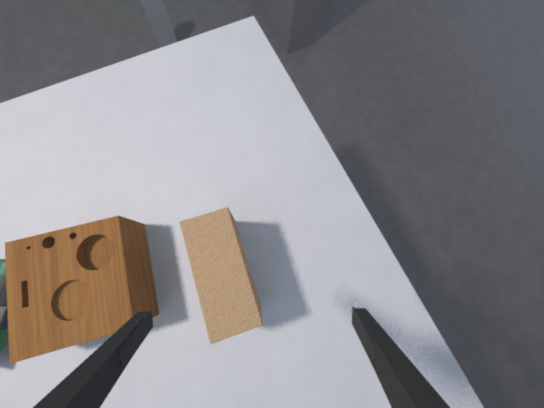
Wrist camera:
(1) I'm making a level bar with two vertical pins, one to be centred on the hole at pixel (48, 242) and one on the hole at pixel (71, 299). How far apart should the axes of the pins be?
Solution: ~2.9 in
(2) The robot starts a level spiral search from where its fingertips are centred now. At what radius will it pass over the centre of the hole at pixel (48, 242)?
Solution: ~9.8 in
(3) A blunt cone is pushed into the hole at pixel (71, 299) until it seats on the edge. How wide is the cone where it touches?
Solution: ~1.7 in
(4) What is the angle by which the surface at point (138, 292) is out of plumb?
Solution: ~0 degrees
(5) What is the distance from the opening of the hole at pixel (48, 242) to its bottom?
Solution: ~0.5 in
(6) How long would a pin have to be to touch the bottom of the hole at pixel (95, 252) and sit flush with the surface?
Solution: ~0.6 in
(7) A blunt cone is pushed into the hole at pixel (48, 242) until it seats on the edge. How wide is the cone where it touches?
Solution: ~0.6 in
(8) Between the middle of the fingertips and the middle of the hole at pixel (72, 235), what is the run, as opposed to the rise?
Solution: ~8.9 in
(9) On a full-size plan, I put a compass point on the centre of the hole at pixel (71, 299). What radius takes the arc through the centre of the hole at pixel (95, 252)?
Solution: ~2.2 in
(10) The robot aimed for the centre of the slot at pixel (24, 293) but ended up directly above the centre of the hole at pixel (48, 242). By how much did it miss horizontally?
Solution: ~2.3 in
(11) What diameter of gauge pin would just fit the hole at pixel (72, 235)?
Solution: ~0.3 in
